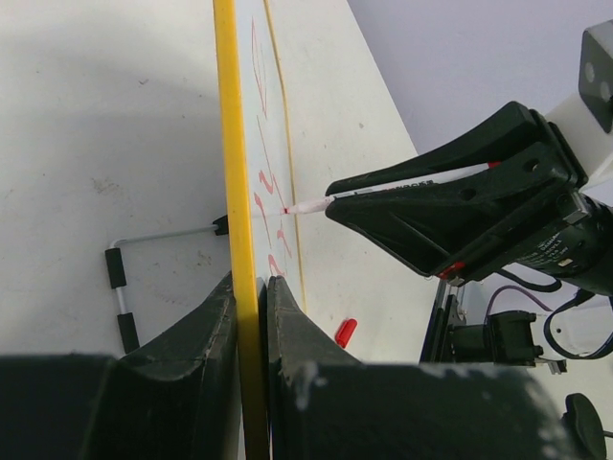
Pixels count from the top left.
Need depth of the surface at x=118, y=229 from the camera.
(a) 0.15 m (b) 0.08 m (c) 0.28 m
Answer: (c)
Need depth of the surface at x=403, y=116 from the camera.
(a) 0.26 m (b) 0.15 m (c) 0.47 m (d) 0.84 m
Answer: (d)
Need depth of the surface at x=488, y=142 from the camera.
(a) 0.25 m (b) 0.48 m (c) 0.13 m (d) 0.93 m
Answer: (a)
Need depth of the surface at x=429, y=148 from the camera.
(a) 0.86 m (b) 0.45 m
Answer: (a)
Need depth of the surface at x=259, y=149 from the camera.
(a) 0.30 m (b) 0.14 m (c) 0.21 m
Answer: (b)
